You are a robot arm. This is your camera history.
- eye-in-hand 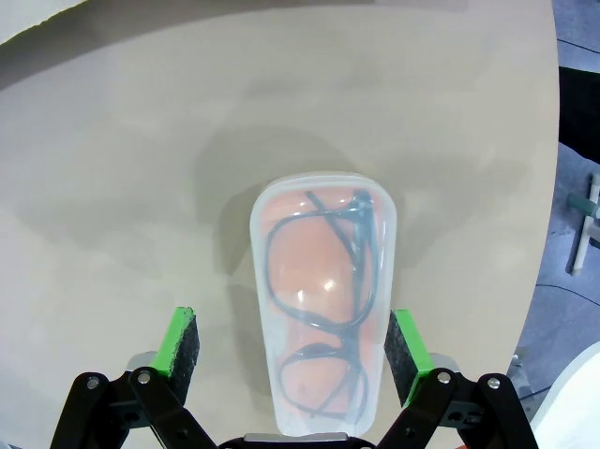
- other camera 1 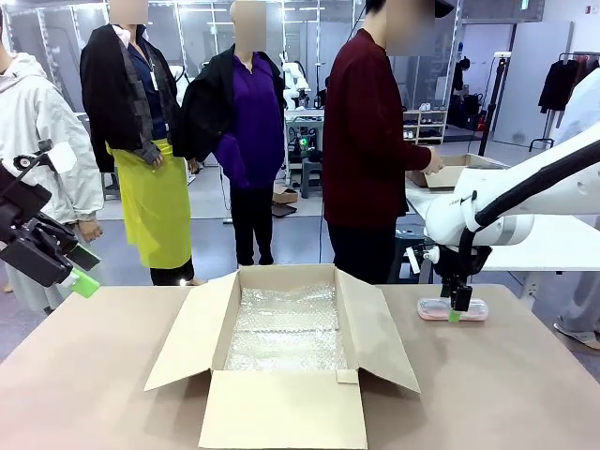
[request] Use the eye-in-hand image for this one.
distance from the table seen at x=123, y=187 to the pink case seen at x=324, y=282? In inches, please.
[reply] 4.3 inches
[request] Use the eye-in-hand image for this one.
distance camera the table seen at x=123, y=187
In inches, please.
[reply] 5.8 inches
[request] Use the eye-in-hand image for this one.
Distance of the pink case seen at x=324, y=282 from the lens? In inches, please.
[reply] 6.5 inches
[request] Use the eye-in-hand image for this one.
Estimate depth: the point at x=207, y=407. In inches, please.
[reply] 8.1 inches
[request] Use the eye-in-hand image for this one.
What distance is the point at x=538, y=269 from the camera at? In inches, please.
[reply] 7.0 inches
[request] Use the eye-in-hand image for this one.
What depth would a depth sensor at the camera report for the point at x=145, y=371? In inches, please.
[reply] 3.6 inches
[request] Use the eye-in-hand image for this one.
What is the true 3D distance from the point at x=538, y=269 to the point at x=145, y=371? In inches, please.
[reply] 8.6 inches
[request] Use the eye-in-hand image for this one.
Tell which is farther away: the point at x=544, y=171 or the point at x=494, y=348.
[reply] The point at x=494, y=348
